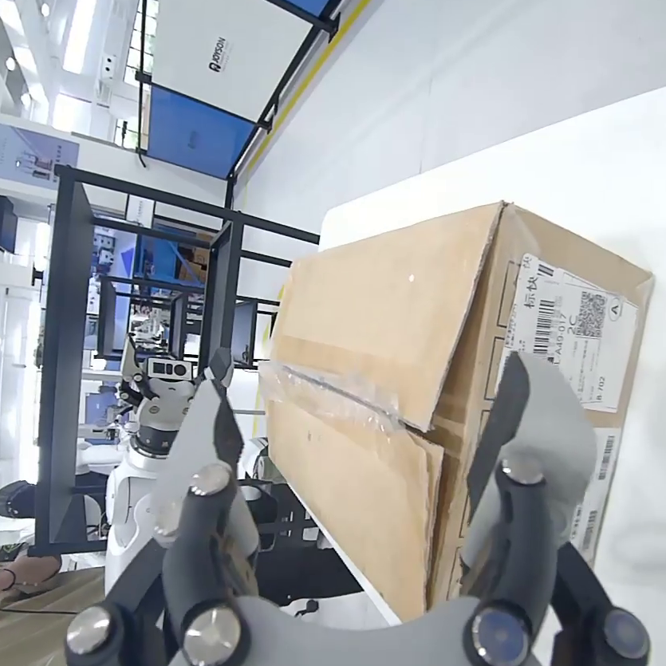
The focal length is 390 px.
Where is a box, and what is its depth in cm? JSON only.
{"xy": [398, 330], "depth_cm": 24.7}
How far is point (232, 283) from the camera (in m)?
0.898
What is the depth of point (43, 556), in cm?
69.3
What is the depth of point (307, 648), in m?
0.054
